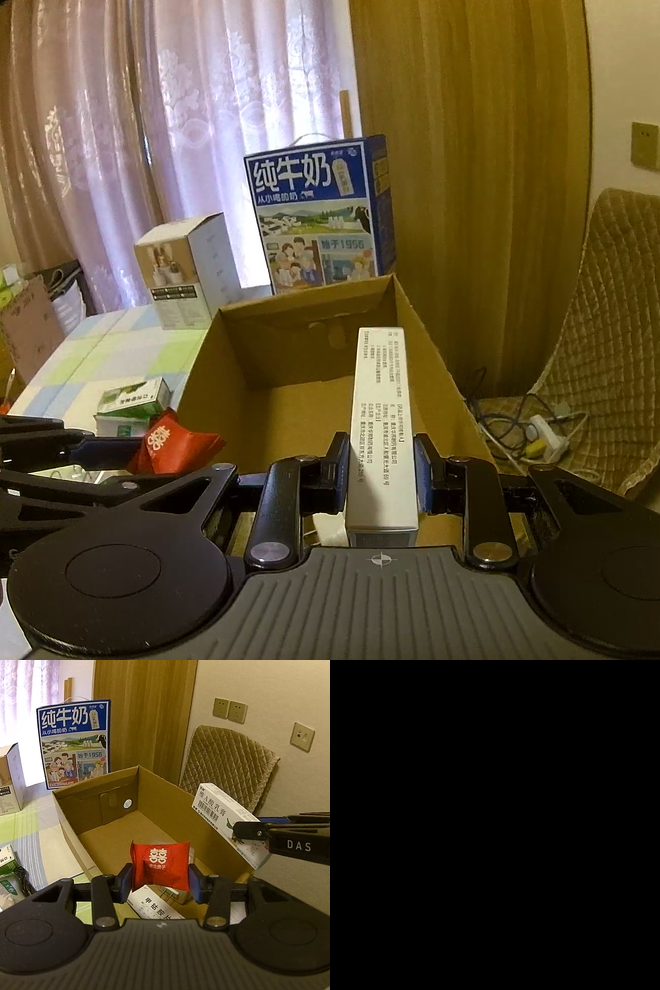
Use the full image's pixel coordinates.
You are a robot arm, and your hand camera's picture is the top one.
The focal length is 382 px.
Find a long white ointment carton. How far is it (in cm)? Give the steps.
Location: (382, 432)
Endpoints: (350, 437), (413, 437)
Size in the image = 413 - 350 = 63 px
Actual size ≈ 2.2 cm
Distance = focal length · actual size / size in the image = 382 · 2.2 / 63 = 13.3 cm
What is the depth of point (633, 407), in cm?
55.9
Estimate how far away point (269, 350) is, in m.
0.444
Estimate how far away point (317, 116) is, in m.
1.230
